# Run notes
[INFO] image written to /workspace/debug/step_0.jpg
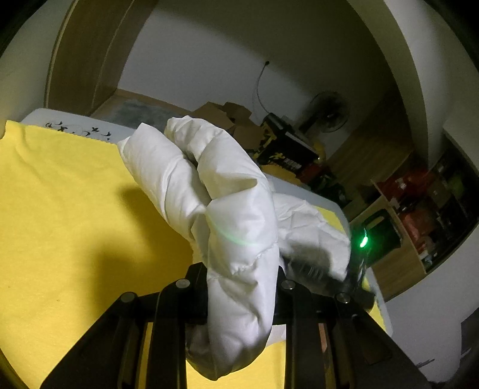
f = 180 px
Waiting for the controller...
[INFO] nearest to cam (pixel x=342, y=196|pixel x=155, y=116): pixel x=155, y=116
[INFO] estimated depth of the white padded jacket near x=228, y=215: 8.5 centimeters
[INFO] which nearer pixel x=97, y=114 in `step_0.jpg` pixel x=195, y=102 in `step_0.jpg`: pixel x=97, y=114 in `step_0.jpg`
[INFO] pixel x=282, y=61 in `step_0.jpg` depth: 128.9 centimeters
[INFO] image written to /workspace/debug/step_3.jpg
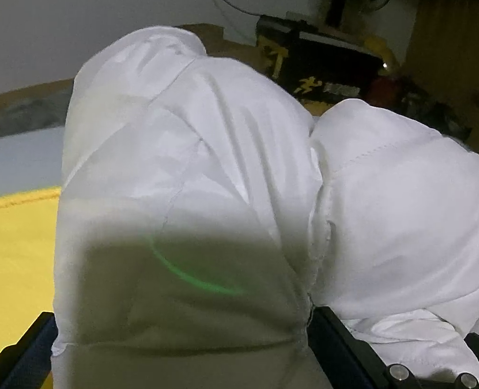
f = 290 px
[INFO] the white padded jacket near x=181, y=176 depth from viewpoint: 11.1 centimeters
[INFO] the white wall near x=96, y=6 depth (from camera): 104.0 centimeters
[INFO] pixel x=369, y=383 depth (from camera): 6.4 centimeters
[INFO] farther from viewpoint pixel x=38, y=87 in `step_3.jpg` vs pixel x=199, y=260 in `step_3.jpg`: pixel x=38, y=87 in `step_3.jpg`
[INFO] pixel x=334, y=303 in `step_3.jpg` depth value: 12.0 centimeters
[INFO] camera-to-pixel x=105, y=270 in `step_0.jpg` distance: 17.8 centimeters
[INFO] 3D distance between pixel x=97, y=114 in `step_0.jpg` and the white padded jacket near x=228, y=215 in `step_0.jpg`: 130.4 centimeters
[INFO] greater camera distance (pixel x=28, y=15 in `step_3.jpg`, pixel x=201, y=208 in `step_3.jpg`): pixel x=28, y=15 in `step_3.jpg`
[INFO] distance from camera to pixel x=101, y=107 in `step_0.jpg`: 88.8 centimeters
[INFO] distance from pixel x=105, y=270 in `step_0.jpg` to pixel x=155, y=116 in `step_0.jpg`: 131.0 centimeters
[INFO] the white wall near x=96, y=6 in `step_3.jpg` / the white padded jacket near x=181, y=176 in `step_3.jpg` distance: 143.1 centimeters
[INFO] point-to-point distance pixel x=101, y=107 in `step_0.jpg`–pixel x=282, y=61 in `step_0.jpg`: 154.0 centimeters
